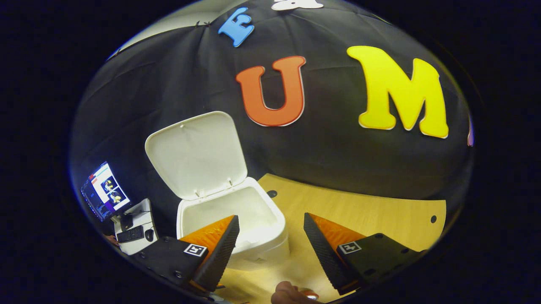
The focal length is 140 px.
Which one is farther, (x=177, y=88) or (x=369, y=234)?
(x=177, y=88)

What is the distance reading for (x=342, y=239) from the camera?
78 millimetres

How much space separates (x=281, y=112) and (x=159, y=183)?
952mm

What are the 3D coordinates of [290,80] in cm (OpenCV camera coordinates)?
(6.4, -28.9, 38.9)

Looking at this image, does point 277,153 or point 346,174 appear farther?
point 277,153

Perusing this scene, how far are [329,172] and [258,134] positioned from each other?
0.34 metres

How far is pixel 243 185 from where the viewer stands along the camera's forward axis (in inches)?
12.38

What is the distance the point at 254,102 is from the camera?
0.51m

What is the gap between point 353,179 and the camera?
1.427 feet

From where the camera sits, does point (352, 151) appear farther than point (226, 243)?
Yes

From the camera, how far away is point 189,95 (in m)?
0.48

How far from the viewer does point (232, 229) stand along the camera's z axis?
115mm

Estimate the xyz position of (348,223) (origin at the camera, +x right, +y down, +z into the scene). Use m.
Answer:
(0.262, 0.259, 0.353)

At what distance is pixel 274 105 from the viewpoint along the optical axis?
1.553ft

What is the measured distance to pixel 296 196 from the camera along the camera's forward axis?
537 mm

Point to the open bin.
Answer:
[253, 230]

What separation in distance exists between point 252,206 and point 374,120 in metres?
0.44

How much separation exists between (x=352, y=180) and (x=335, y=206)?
127mm
